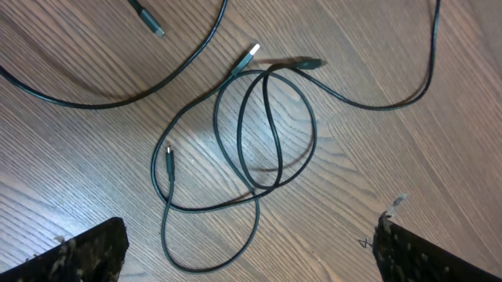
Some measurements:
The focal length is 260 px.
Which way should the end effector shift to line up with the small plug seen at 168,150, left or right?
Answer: Left
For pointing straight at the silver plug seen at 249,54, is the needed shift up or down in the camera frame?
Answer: Up
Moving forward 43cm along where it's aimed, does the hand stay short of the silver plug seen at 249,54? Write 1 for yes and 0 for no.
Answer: 0
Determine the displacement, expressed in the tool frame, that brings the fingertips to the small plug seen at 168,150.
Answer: Left 8.8cm / down 5.5cm / forward 16.6cm
